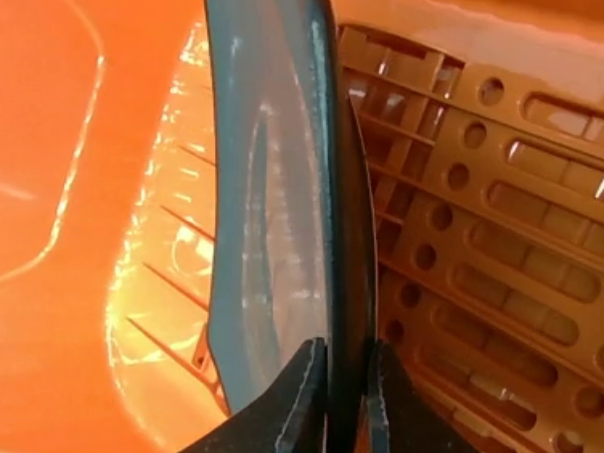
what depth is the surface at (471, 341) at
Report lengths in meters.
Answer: 0.211m
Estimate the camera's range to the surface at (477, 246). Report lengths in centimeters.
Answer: 21.4cm
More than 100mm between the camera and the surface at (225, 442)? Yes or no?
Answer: no
